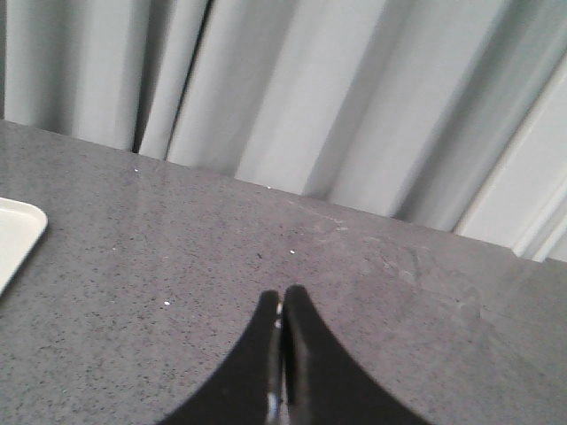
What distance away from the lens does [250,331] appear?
9.1 cm

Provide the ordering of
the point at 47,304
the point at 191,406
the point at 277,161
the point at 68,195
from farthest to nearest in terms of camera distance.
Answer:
the point at 277,161
the point at 68,195
the point at 47,304
the point at 191,406

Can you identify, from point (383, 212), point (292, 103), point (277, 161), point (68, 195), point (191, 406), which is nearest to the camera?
point (191, 406)

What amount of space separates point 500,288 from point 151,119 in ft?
2.007

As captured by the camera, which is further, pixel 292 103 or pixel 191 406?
pixel 292 103

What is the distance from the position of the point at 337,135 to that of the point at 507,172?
29.7cm

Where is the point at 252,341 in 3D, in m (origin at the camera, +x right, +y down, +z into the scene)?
(-0.006, 0.027, 0.086)

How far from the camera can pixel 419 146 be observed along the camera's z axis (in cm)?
72.9

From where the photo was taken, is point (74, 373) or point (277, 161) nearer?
point (74, 373)

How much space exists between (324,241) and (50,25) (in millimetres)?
495

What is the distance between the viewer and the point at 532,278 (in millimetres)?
764

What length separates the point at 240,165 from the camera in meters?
0.770

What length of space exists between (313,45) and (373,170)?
242 mm

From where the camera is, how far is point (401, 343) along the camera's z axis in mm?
530

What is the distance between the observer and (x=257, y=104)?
2.312ft

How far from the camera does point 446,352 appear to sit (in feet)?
1.773

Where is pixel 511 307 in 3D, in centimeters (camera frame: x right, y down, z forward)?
(35.1, 16.0, 66.9)

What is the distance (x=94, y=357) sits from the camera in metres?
0.390

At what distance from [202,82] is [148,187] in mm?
171

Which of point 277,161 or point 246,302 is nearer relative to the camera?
point 246,302

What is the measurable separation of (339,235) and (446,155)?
24.6cm

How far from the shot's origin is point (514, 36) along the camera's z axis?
652 millimetres

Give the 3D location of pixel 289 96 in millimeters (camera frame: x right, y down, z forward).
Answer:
(13, -168, 692)
